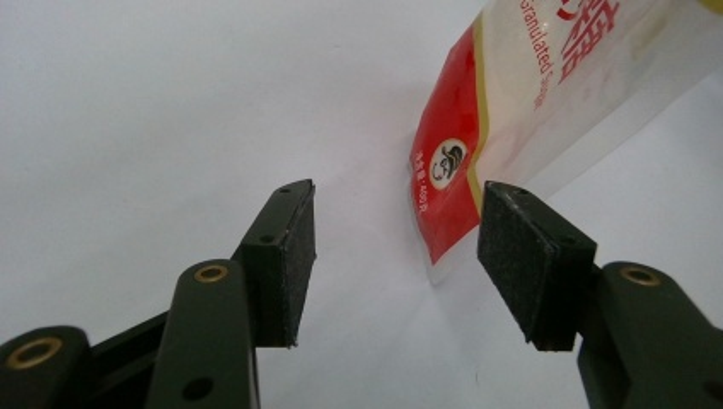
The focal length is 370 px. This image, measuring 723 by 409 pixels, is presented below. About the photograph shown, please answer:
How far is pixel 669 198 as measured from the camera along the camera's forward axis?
9.15 inches

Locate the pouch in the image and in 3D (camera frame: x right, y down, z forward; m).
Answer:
(512,120), at (0.053, -0.030, 0.131)

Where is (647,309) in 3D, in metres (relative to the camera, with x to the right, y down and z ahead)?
(0.047, 0.017, 0.061)

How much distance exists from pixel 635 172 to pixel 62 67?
0.331 metres

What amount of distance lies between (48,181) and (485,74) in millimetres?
188

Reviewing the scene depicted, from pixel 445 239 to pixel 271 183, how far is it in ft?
0.281

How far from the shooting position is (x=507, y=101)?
136 mm

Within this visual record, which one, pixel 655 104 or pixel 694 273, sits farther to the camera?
pixel 694 273

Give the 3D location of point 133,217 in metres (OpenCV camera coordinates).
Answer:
(-0.098, 0.005, 0.158)

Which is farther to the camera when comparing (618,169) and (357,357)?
(618,169)

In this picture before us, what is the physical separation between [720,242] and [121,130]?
343 millimetres

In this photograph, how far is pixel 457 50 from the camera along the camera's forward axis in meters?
0.166

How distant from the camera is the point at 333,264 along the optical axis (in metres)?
0.167

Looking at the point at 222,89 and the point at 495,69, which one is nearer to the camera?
the point at 495,69

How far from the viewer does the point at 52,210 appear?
5.99 inches

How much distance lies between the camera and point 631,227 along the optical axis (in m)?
0.216

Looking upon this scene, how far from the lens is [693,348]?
2.10 inches

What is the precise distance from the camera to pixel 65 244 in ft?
0.485
